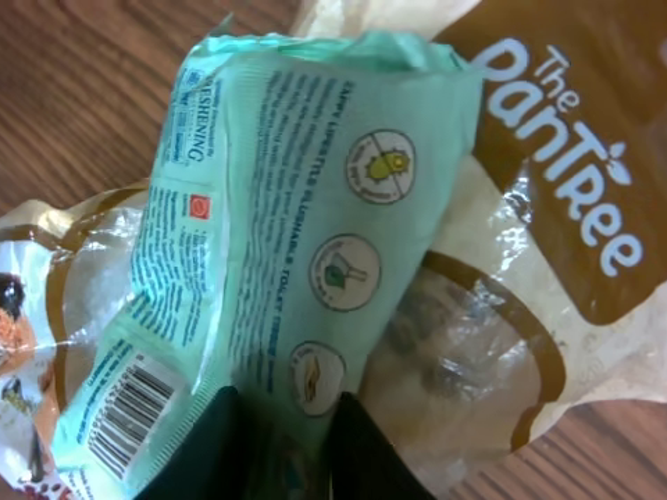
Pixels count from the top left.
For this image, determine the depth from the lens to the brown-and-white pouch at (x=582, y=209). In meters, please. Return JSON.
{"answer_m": 0.093}
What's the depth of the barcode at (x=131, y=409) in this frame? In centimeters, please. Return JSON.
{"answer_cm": 10.4}
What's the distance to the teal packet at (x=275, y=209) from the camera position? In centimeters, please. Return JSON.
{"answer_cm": 8.6}
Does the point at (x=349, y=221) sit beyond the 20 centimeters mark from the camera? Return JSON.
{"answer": false}
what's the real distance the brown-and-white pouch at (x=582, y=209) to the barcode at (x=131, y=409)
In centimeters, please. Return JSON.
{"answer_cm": 10.8}
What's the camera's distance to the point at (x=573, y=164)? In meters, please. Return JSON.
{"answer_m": 0.092}
